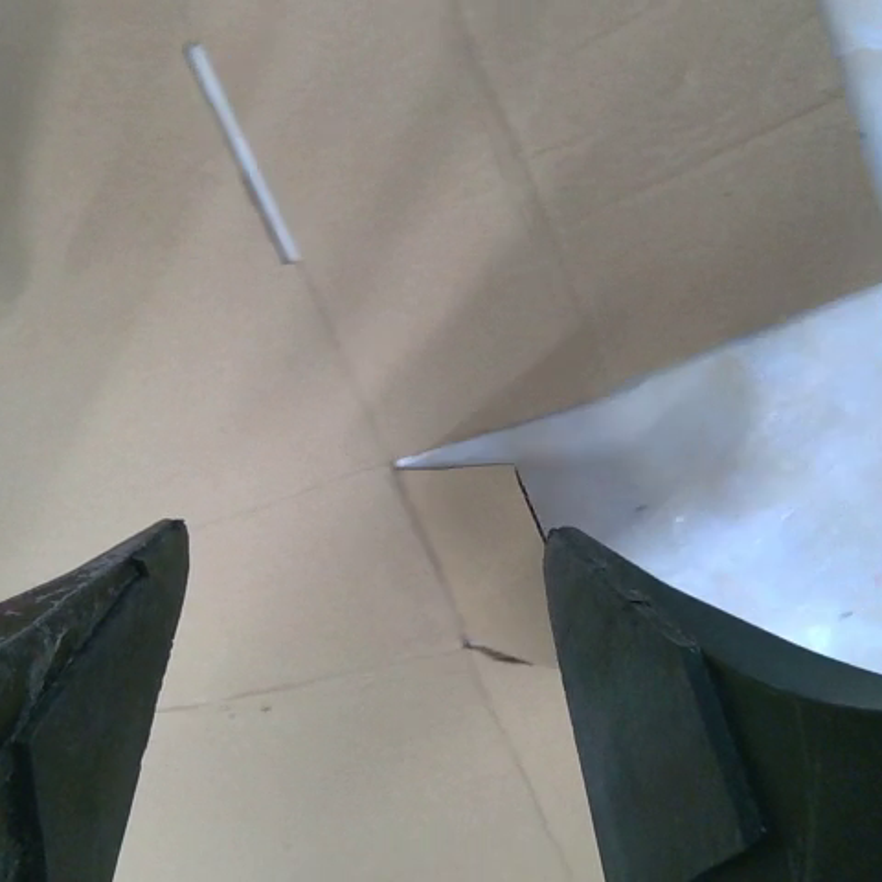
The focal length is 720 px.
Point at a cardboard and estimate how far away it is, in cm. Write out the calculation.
Pixel: (544, 201)
Opposite edges: (294, 231), (839, 66)
Size in the image = √((839 − 294)² + (231 − 66)²) = 569 px
Actual size ≈ 12.2 cm
Depth = focal length × actual size / size in the image = 720 × 12.2 / 569 = 15.4 cm
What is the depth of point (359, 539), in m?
0.212
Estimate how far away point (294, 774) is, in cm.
25.6
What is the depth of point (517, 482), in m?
0.188
